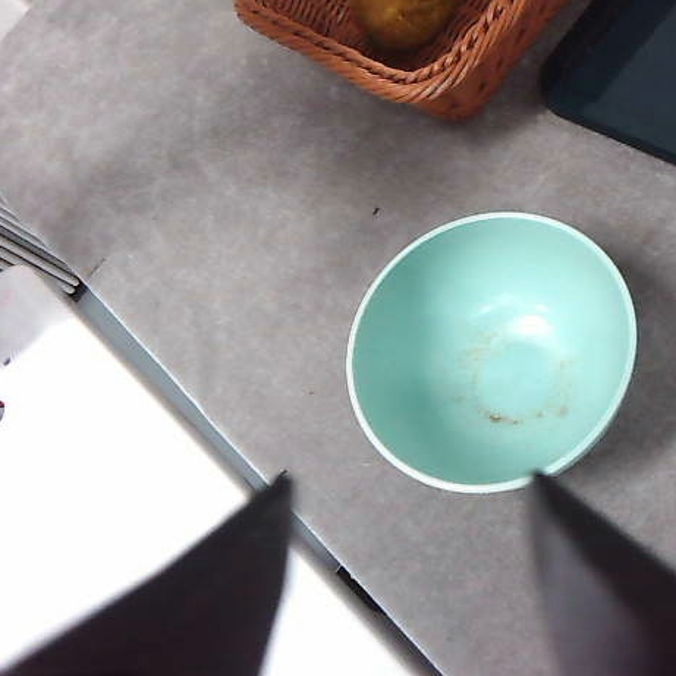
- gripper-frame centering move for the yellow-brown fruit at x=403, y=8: 2 mm left, 108 mm up
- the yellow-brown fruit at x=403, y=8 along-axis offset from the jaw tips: 307 mm
